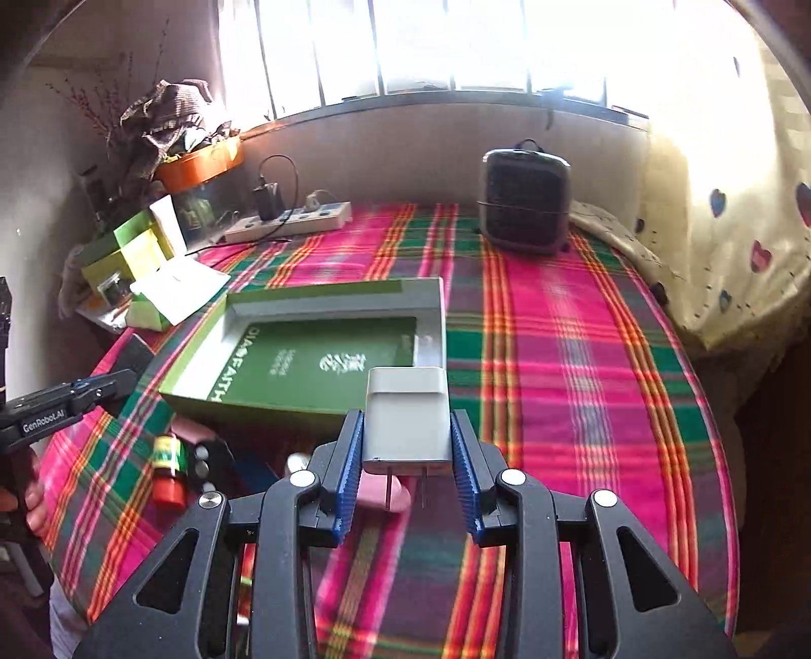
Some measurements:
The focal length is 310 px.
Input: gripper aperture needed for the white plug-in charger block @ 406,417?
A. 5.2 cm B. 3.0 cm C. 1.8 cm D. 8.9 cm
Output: B.
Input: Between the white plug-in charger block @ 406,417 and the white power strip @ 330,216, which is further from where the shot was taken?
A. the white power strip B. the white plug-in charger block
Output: A.
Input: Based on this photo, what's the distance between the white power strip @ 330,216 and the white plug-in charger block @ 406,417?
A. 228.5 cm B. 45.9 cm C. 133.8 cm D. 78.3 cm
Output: B.
